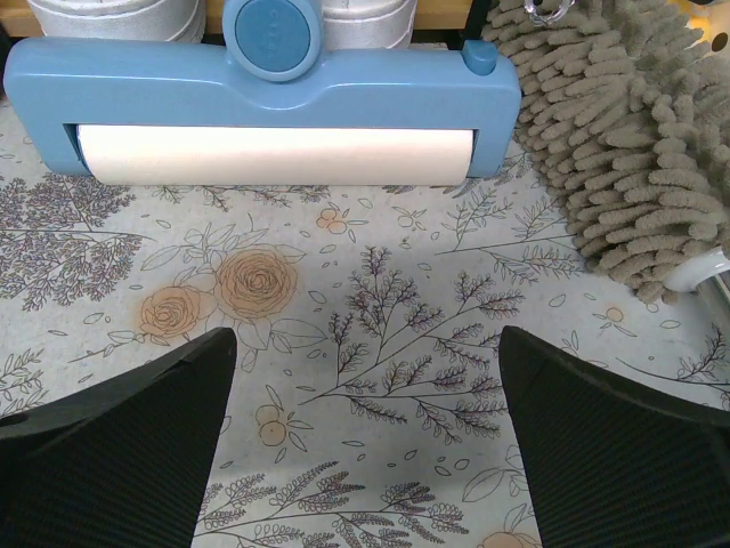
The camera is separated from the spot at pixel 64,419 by 7.4 cm.
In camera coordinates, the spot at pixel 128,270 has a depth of 20.9 cm.
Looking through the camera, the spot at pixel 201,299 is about 20.4 cm away.
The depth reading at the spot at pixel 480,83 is 19.4 cm.
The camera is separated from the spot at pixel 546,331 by 20.9 cm.
